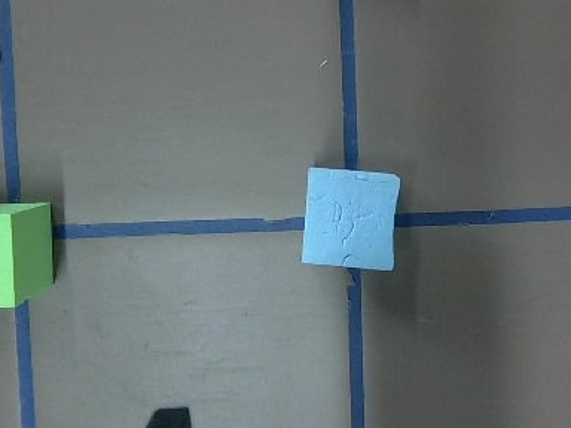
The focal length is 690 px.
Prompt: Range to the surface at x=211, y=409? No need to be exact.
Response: 21 in

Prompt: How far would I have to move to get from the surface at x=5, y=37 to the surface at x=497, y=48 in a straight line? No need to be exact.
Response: 14 in

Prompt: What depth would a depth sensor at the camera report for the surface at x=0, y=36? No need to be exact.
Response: 20 in

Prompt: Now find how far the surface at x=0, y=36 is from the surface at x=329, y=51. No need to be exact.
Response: 9 in

